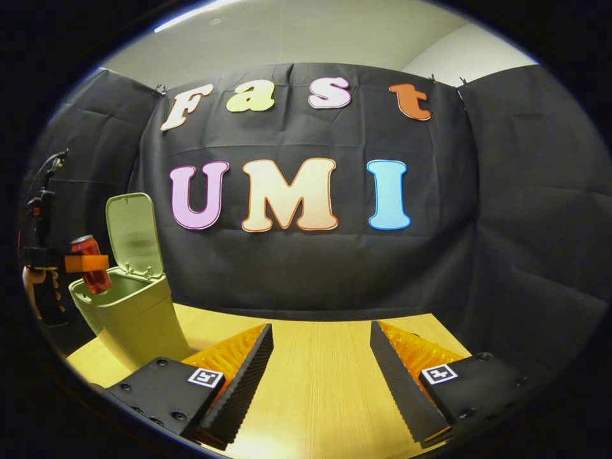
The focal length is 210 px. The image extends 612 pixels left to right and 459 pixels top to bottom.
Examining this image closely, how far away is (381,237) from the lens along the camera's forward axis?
77.9cm

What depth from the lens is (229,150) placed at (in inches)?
31.38

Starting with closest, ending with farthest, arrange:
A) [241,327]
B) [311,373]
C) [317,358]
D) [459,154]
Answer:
1. [311,373]
2. [317,358]
3. [241,327]
4. [459,154]

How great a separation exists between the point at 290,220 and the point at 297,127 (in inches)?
17.52

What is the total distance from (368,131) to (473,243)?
0.75 m

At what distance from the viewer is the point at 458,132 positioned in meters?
0.72

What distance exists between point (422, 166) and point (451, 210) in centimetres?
25.1

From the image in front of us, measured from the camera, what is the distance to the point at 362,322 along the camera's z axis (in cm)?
67.8

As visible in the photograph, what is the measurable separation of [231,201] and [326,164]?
408 mm

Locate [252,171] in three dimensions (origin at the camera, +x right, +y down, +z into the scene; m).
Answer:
(-0.212, -0.268, 0.794)

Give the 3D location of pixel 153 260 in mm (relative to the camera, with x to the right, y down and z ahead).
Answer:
(-326, 63, 354)

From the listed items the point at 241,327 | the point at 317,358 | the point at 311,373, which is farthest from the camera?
the point at 241,327

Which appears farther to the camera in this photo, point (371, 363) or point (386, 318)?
point (386, 318)

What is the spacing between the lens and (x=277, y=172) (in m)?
0.79

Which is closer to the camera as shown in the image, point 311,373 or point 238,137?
point 311,373

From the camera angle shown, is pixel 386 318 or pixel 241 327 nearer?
pixel 241 327

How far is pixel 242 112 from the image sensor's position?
2.592ft

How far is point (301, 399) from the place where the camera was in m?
0.31

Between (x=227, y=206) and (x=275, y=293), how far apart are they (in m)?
0.44

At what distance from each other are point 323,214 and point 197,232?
1.753 ft

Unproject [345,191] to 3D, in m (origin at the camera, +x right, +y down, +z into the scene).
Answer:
(0.148, -0.167, 0.781)

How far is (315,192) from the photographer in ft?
2.58

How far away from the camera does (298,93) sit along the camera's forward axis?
0.78 m
